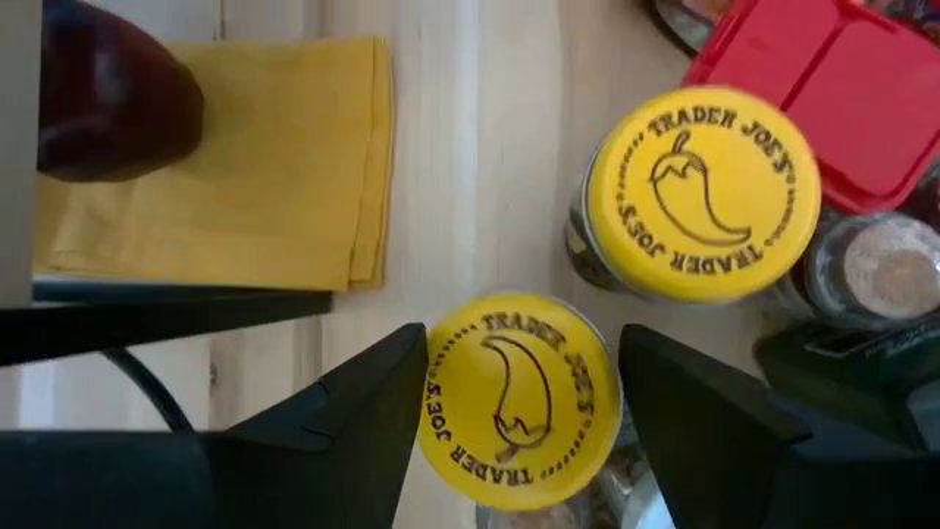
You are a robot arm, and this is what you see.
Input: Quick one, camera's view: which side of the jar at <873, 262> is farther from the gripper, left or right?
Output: right
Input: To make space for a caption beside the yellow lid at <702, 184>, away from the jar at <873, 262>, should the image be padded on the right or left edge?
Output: left
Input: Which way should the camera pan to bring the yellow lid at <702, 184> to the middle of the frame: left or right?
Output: right
